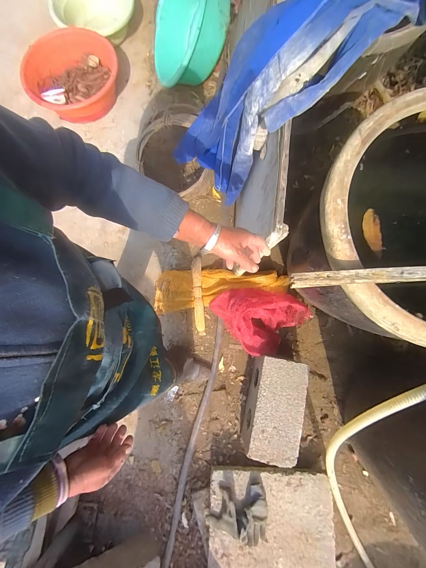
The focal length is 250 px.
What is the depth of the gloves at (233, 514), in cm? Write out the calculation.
Edge pixels: (250, 484), (250, 546)
Real size ~ 24.2 cm
Size in pixels = 546 - 484 = 62 px
Depth = focal length * real size / size in pixels = 250 * 24.2 / 62 = 97.6 cm
